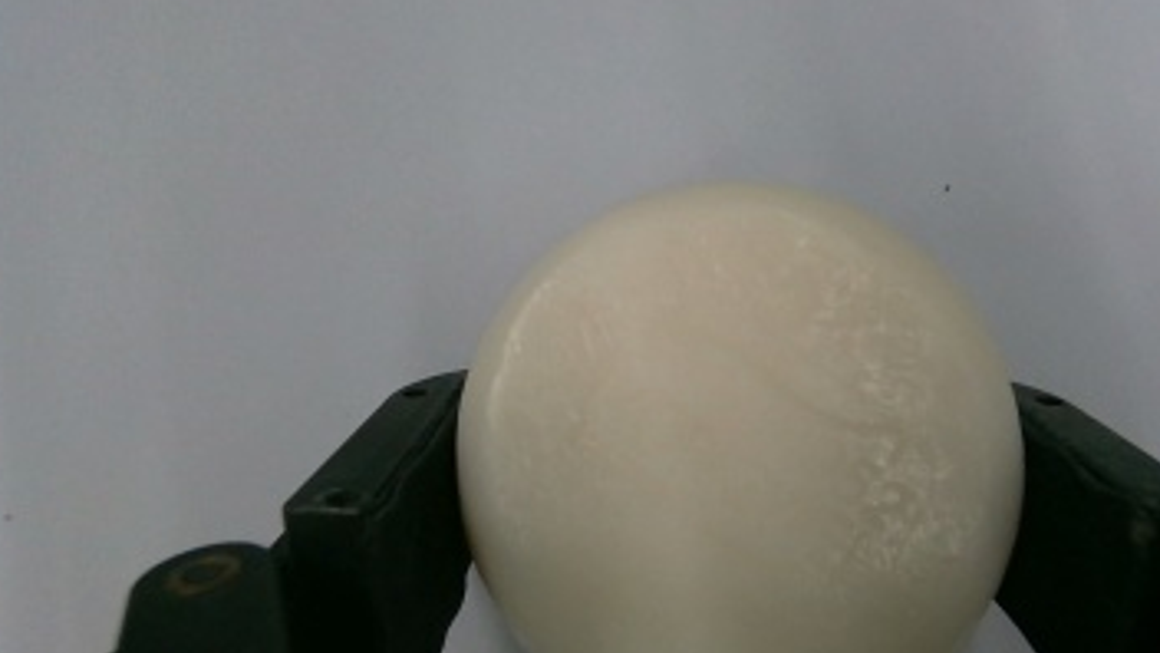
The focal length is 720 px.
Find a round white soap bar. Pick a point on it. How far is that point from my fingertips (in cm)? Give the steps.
Where the fingertips would meet: at (704, 404), depth ≈ 11.2 cm
Round white soap bar: at (743, 443), depth ≈ 6.5 cm
Ahead = object depth − fingertip depth = 6.5 − 11.2 = -4.7 cm
Right of the fingertips ≈ 0.0 cm
Down from the fingertips ≈ 0.1 cm
Straight-line distance = √(ahead² + right² + down²) = √((-4.7)² + 0.0² + 0.1²) = 4.7 cm
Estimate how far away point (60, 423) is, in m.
0.11
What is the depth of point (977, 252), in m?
0.12
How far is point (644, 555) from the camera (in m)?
0.06
